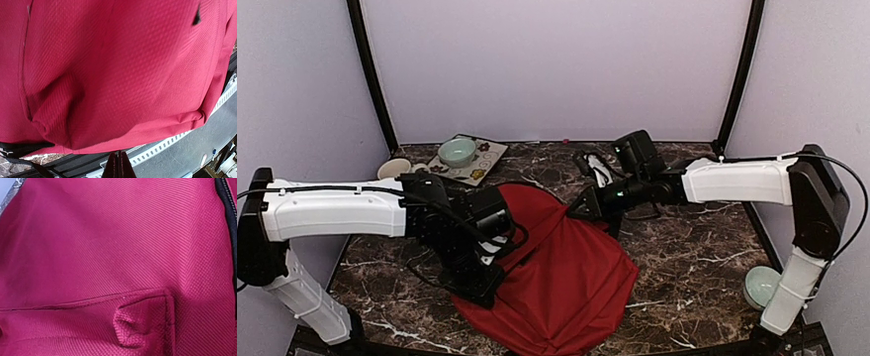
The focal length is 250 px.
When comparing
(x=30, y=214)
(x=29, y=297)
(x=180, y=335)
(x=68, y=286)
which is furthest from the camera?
(x=30, y=214)

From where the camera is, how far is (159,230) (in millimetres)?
141

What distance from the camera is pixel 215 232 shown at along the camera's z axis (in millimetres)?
117

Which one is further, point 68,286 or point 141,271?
point 68,286

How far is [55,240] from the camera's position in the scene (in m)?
0.21

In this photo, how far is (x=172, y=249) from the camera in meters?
0.13

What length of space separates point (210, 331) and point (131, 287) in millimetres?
55

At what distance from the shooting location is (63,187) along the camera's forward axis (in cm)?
22.7

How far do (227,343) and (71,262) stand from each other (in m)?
0.12

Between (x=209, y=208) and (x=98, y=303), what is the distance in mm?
90

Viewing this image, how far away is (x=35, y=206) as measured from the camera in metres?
0.25

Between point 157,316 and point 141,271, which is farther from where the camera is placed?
point 141,271

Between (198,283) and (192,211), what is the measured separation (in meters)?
0.04

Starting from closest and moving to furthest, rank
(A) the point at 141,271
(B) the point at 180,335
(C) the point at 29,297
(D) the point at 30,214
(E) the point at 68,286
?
(B) the point at 180,335 → (A) the point at 141,271 → (E) the point at 68,286 → (C) the point at 29,297 → (D) the point at 30,214

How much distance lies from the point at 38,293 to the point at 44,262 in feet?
0.09

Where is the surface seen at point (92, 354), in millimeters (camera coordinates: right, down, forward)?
(-12, 37, 103)

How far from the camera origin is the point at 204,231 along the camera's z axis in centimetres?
11.9

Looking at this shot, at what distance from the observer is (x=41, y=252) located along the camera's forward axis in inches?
8.79

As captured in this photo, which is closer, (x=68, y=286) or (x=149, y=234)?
(x=149, y=234)

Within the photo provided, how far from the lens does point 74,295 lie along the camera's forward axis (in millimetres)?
177

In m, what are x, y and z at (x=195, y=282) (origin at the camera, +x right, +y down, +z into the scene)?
(0.036, 0.008, 0.114)

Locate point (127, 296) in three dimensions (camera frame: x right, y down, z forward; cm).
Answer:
(0.5, 1.7, 14.4)

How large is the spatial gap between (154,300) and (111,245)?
2.38 inches
